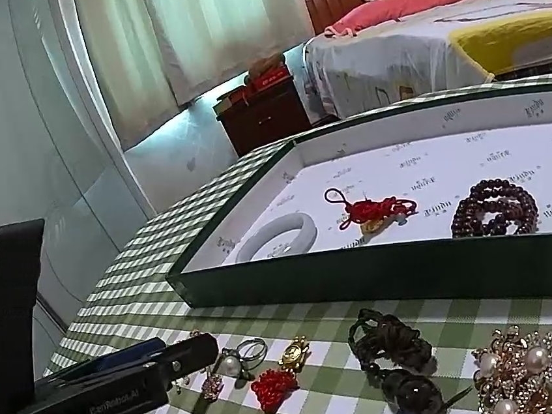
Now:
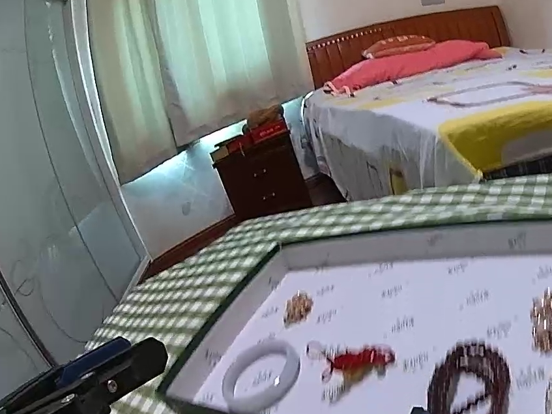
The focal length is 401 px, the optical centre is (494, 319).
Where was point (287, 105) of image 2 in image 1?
[288, 53]
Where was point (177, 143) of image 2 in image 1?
[178, 102]
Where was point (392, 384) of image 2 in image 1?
[414, 226]
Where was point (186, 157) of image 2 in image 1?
[188, 115]
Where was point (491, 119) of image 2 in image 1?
[500, 26]
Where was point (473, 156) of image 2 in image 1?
[484, 60]
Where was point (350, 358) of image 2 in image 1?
[371, 205]
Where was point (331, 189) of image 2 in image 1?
hidden
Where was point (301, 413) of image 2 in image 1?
hidden
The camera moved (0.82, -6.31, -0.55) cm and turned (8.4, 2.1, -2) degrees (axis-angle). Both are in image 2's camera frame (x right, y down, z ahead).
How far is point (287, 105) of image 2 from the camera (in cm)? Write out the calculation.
Same point in image 1: (288, 53)
Lens distortion: too large to triangulate
Estimated depth ≈ 188.0 cm
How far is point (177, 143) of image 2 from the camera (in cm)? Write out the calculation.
Same point in image 1: (178, 102)
Lens distortion: too large to triangulate
Estimated depth ≈ 156.9 cm
